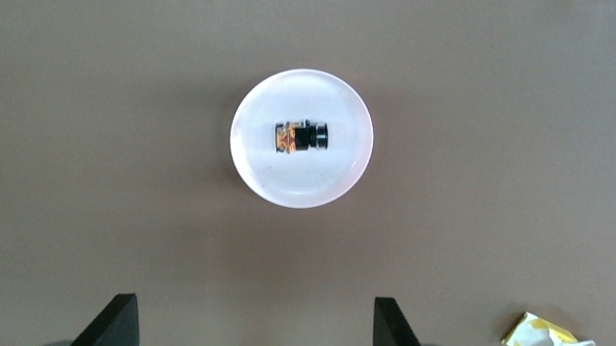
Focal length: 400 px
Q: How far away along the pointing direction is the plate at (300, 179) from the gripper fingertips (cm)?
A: Roughly 39.0 centimetres.
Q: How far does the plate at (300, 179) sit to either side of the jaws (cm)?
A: 3.4 centimetres to the right.
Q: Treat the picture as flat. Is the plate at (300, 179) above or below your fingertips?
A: Above.
